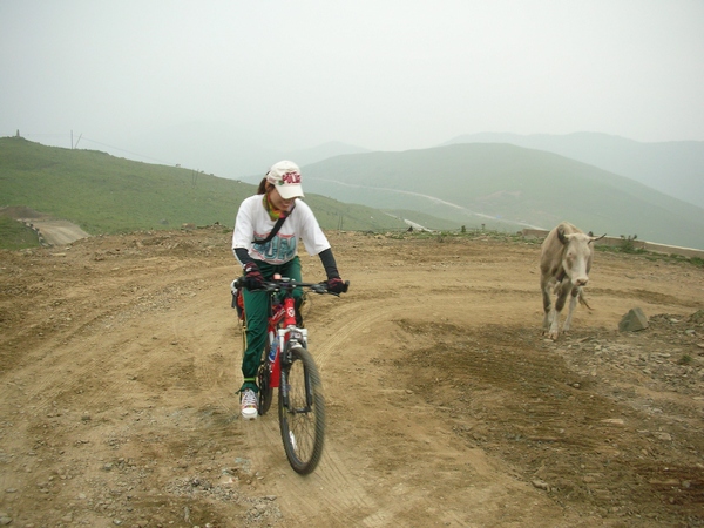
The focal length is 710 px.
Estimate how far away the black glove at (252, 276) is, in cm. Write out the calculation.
Endpoints: (253, 262), (253, 289)
Physical size ≈ 15.1 cm
Apparent size = 289 - 262 = 27 px
Depth = focal length · physical size / apparent size = 710 · 15.1 / 27 = 397.1 cm
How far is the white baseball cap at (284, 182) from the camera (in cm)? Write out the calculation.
Endpoints: (284, 160), (284, 199)
Physical size ≈ 22.3 cm
Apparent size = 199 - 160 = 39 px
Depth = focal length · physical size / apparent size = 710 · 22.3 / 39 = 406.0 cm
